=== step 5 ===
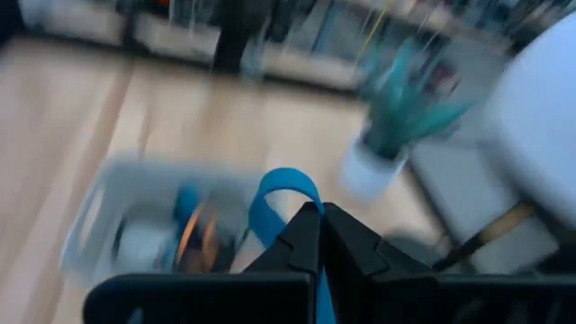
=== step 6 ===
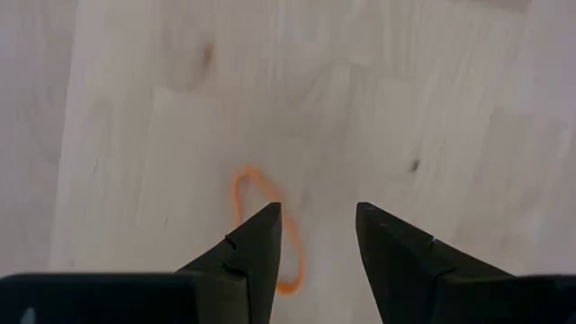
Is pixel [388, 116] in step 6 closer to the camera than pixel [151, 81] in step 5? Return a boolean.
true

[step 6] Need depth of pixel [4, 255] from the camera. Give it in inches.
7.0 inches

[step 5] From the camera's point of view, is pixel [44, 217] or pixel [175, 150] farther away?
pixel [175, 150]

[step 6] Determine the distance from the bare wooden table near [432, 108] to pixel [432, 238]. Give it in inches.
4.5 inches

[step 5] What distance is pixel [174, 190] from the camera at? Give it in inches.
13.8 inches

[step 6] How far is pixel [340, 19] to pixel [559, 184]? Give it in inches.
6.3 inches

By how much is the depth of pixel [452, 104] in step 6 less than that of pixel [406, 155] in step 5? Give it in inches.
13.0 inches

